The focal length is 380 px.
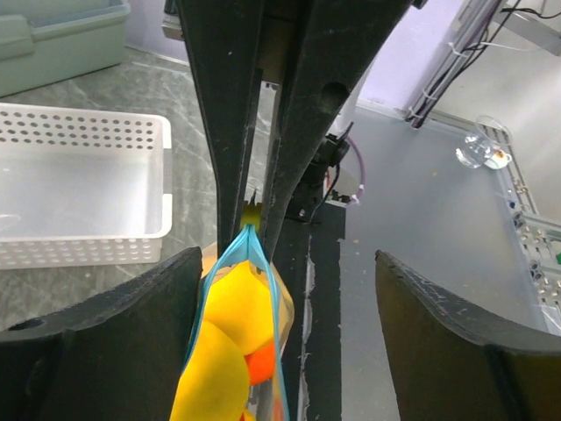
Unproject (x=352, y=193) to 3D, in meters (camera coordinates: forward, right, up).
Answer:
(0.683, 0.132, 0.031)

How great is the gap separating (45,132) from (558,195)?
1.526 meters

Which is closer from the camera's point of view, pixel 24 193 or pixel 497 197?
pixel 24 193

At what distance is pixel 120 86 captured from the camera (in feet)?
2.305

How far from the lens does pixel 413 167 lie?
2.561 feet

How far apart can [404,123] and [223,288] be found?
816 mm

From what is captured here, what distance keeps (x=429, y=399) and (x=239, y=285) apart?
8.2 cm

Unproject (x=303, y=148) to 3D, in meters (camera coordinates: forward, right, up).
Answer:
(0.115, 0.007, 0.019)

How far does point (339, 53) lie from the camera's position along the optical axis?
0.093 meters

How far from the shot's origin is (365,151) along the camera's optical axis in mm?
768

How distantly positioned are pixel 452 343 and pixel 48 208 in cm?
57.8

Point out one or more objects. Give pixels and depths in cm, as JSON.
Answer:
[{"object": "grey-green lidded box", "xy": [20, 44], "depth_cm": 56.1}, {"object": "white slotted plastic basket", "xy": [46, 194], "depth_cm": 54.2}]

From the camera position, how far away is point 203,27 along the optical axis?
0.090 meters

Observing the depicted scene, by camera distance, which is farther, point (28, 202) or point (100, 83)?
point (100, 83)

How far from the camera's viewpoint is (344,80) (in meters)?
0.099

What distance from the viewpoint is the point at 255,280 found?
14.6 cm

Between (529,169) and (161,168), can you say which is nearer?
(161,168)

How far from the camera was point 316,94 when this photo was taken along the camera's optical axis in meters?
0.102
